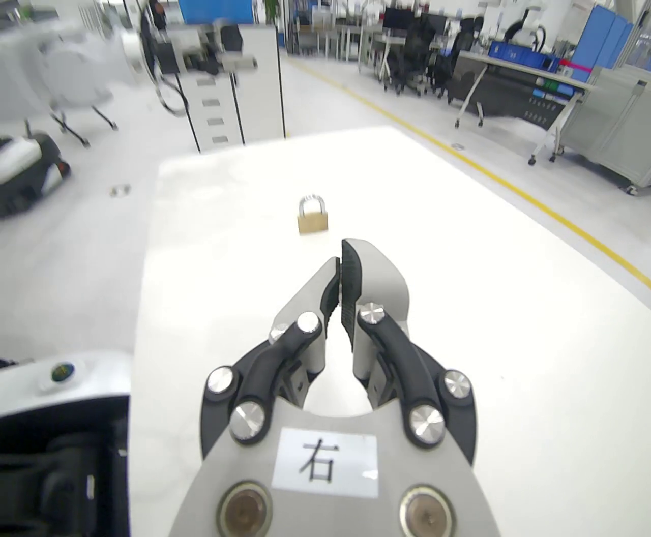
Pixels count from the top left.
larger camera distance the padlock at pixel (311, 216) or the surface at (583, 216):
the surface at (583, 216)
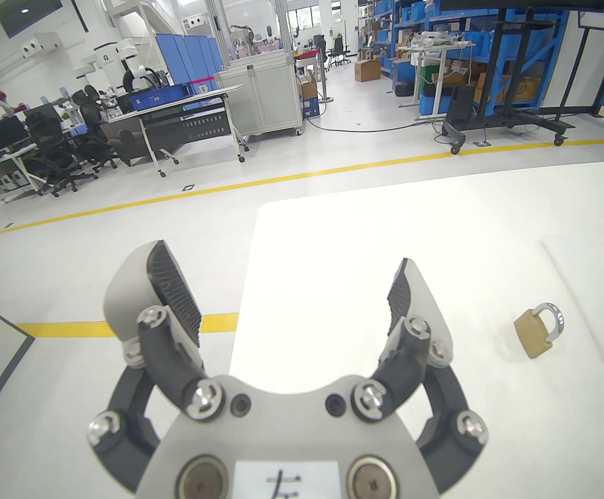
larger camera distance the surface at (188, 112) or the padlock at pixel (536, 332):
the surface at (188, 112)
